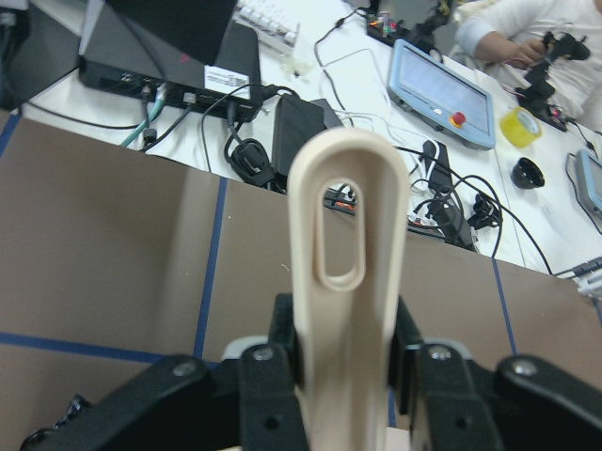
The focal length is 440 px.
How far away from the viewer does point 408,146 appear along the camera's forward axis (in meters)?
0.908

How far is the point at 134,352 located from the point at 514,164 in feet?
3.253

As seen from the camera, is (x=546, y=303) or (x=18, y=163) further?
(x=546, y=303)

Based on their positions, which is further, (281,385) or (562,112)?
(562,112)

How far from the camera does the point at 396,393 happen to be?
133 millimetres

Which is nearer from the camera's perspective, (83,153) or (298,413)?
(298,413)

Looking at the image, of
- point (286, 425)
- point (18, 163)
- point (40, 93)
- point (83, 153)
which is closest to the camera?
point (286, 425)

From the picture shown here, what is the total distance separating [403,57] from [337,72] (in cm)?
21.3

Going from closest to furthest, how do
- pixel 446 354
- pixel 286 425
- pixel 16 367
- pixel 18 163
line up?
pixel 286 425, pixel 446 354, pixel 16 367, pixel 18 163

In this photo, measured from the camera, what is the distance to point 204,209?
0.552 metres

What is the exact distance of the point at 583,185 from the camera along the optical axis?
1.159 meters

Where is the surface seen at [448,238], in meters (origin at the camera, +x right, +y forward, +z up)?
(0.257, 0.783, -0.025)

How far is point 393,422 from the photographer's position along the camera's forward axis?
0.919 feet

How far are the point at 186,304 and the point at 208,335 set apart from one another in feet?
0.137

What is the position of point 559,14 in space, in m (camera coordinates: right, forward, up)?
(0.714, 1.214, 0.591)

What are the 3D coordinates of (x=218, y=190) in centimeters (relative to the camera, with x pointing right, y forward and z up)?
(-11.5, 57.9, 4.6)

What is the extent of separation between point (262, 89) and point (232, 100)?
0.090 m

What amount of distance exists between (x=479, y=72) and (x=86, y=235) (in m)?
1.183

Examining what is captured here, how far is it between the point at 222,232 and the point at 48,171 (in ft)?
0.669

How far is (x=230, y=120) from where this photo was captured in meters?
0.696

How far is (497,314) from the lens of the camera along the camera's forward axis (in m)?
0.720

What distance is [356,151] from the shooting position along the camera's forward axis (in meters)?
0.121

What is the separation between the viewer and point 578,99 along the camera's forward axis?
1339 mm
